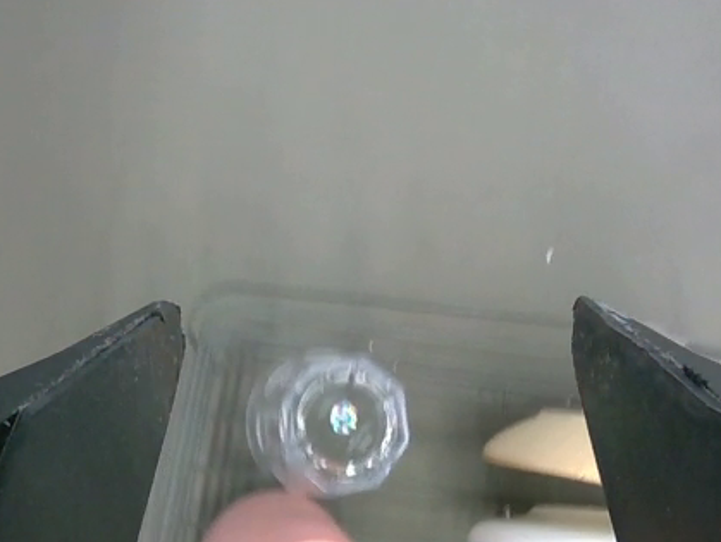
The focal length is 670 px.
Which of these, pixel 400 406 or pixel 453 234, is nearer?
pixel 400 406

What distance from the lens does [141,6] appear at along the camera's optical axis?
47.8 cm

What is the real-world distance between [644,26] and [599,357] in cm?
55.1

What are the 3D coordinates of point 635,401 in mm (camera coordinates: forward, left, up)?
(112, -46, -22)

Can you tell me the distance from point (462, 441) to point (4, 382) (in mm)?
389

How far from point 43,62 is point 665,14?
523mm

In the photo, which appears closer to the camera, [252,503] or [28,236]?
[252,503]

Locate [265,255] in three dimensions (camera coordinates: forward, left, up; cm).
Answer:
(45.6, 6.4, 1.1)

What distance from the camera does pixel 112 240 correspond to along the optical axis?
436mm

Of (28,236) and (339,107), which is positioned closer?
(28,236)

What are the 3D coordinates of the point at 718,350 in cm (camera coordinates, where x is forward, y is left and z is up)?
(52.0, -27.8, -6.1)

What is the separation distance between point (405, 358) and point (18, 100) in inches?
12.28

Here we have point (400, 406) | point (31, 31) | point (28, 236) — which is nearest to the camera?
point (400, 406)

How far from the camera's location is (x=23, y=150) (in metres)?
0.436

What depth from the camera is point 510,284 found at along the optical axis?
0.493m

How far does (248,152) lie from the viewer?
18.52 inches

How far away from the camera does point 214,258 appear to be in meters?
0.448

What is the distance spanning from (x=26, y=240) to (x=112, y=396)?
35.6 centimetres

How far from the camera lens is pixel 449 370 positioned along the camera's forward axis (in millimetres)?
466

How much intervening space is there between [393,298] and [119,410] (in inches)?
14.12

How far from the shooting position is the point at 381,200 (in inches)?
19.09

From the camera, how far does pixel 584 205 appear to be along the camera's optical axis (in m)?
0.524

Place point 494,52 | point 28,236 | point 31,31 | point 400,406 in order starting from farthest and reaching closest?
point 494,52 → point 31,31 → point 28,236 → point 400,406
